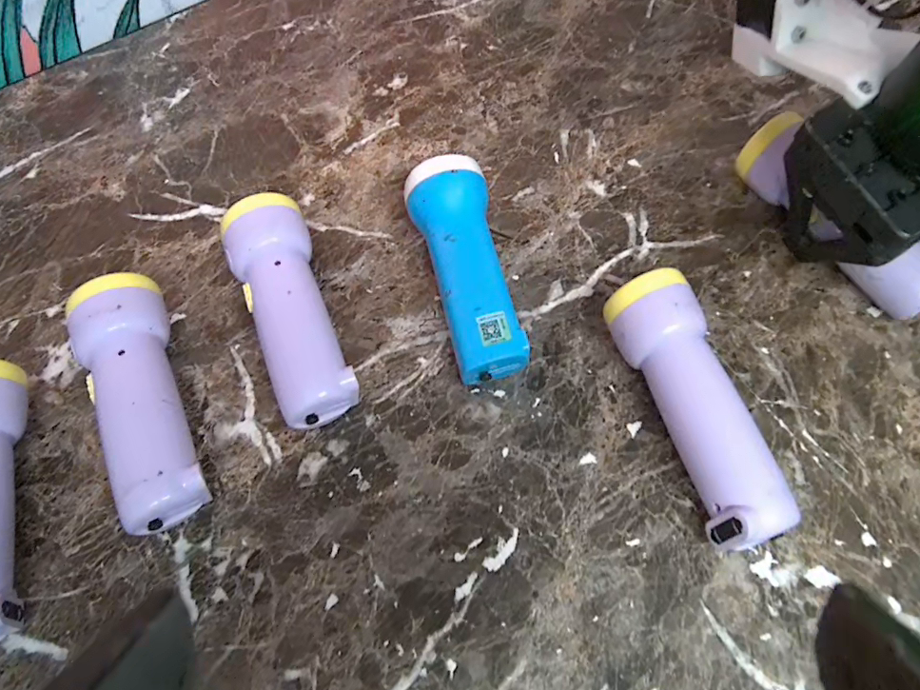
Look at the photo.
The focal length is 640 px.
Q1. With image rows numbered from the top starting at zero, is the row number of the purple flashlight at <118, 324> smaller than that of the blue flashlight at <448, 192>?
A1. no

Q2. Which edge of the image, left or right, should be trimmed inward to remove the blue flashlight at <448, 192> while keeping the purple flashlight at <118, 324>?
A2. right

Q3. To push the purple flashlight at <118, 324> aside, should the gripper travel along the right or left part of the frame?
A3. left

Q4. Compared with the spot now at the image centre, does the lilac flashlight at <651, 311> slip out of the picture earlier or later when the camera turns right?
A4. later

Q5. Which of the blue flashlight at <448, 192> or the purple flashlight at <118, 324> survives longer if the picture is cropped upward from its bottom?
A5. the blue flashlight

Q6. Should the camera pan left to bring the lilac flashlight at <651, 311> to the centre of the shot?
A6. no

